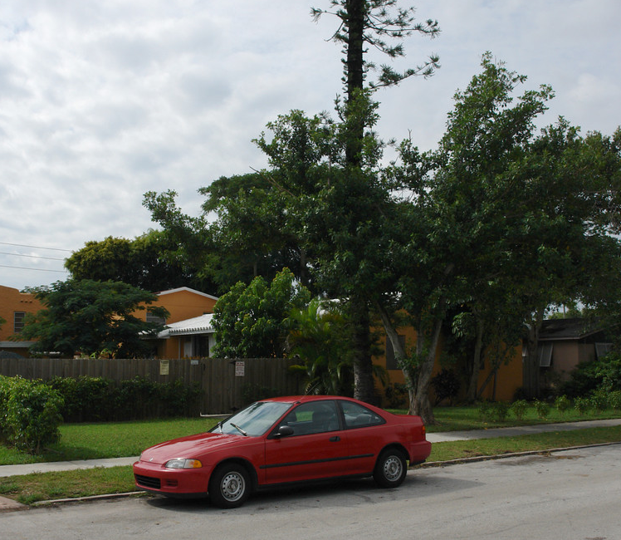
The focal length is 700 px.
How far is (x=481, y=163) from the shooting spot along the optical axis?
17327mm

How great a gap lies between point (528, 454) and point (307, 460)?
6564 millimetres

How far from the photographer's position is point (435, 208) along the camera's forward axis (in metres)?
16.5

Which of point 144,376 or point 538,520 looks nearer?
point 538,520

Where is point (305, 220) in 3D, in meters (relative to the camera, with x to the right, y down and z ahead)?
(-0.11, -1.20, 16.86)

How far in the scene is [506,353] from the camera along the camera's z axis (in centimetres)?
2812

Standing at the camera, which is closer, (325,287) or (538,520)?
(538,520)

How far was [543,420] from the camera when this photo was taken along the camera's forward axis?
20354 mm

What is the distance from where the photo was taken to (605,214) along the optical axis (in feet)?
81.8

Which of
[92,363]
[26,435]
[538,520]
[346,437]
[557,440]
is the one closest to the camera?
[538,520]

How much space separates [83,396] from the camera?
60.1 ft

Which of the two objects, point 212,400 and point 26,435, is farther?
point 212,400

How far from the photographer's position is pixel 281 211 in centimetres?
1900

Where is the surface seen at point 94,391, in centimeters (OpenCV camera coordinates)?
(-573, 322, 1849)

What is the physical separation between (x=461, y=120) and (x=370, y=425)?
31.8 ft

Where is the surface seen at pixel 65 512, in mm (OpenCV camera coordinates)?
(-3047, 3005, 8682)

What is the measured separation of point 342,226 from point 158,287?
3860 centimetres

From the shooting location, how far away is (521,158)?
56.9 feet

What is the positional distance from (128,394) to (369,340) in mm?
6759

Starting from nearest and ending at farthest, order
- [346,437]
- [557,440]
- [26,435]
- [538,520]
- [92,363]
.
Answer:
1. [538,520]
2. [346,437]
3. [26,435]
4. [557,440]
5. [92,363]

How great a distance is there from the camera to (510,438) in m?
16.3

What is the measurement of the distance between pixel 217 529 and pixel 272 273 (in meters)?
42.7

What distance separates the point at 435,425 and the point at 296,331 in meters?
5.72
